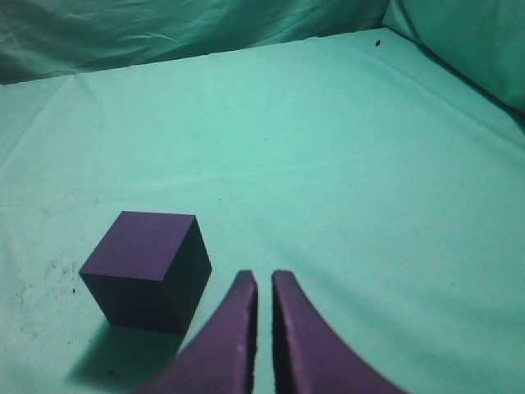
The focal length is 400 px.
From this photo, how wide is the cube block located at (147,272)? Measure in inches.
3.2
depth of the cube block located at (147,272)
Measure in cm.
22.7
